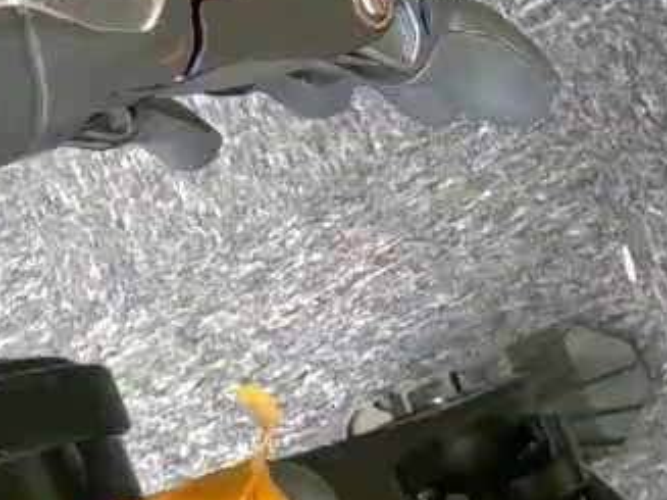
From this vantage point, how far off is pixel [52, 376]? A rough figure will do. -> 179 mm
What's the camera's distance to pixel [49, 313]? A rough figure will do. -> 773 mm
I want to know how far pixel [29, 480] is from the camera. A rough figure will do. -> 167 mm
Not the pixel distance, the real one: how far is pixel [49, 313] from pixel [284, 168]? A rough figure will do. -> 261 mm
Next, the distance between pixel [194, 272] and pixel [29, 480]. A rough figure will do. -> 549 mm
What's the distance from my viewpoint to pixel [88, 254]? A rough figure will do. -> 756 mm
